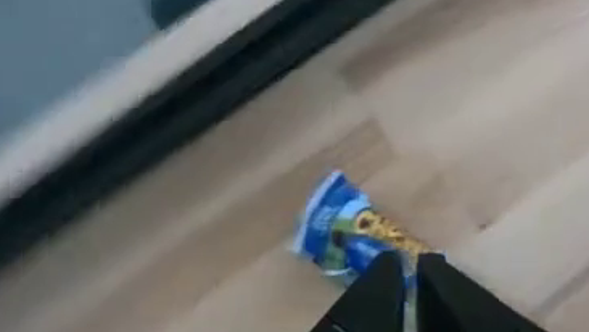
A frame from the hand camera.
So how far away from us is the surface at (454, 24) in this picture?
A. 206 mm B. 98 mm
A

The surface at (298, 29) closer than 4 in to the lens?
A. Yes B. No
B

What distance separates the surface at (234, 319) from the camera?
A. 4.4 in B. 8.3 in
B

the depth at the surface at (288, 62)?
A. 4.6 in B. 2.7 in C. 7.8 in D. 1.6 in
C

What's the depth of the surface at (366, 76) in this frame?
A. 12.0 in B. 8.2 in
B

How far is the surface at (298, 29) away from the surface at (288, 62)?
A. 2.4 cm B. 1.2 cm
B

